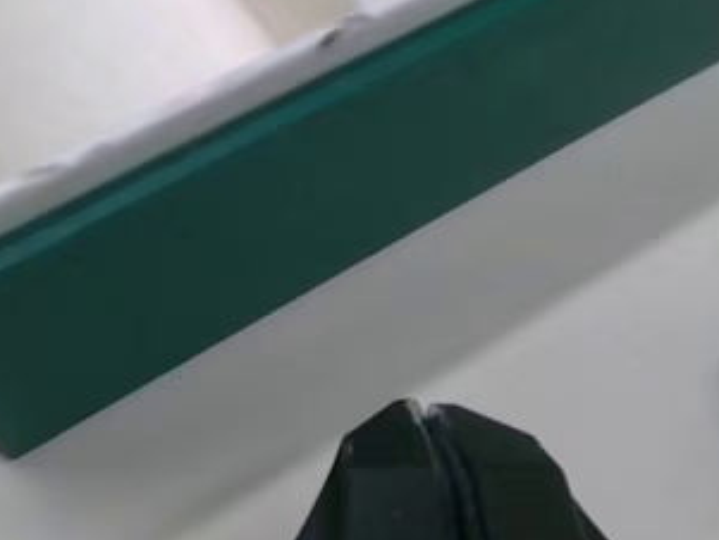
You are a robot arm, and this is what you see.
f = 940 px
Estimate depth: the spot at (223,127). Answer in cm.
approximately 11.7 centimetres

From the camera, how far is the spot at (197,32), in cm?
approximately 18.9 centimetres

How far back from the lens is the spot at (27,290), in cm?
approximately 11.4 centimetres

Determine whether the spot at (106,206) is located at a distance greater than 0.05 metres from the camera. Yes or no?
yes

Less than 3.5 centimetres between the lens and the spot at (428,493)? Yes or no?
no

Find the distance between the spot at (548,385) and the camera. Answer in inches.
approximately 6.6 inches

